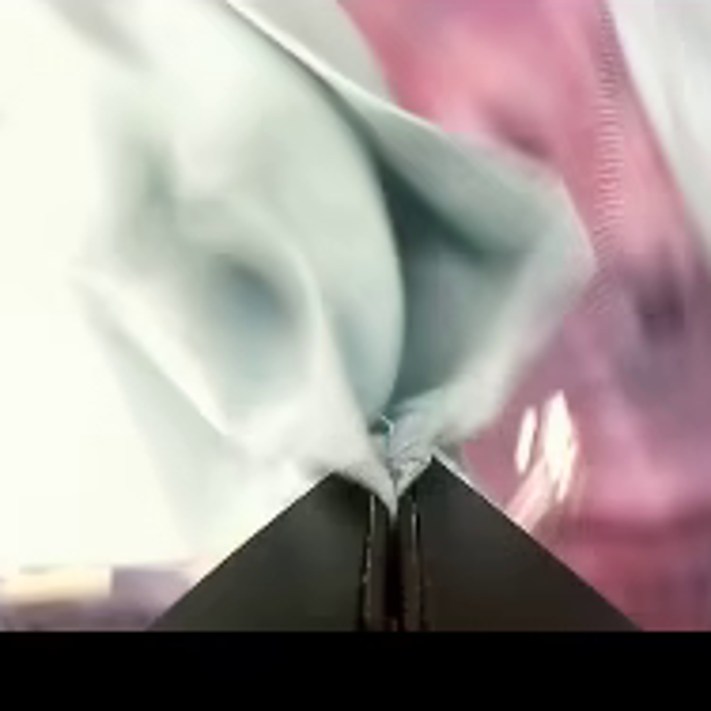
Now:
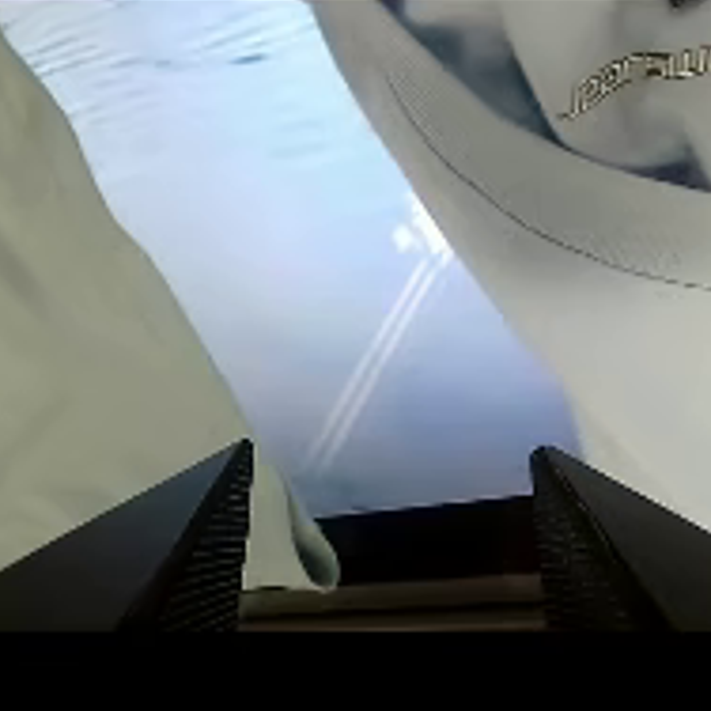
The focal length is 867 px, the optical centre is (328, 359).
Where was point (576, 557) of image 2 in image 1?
on the gripper
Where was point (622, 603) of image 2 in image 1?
on the gripper
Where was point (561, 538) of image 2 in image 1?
on the gripper
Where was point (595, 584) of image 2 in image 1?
on the gripper
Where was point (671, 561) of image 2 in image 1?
on the gripper
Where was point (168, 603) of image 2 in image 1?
on the gripper
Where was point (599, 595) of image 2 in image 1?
on the gripper
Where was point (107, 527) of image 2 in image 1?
on the gripper
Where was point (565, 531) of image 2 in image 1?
on the gripper
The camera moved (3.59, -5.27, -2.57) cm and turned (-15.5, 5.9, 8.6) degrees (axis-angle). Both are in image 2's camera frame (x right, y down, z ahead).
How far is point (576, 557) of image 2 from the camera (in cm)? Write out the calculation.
Match in image 1: it moves with the camera, so can't triangulate
Depth by eye: about 13.8 cm
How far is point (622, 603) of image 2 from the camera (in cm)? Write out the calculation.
Match in image 1: it moves with the camera, so can't triangulate
Depth by eye: about 12.1 cm
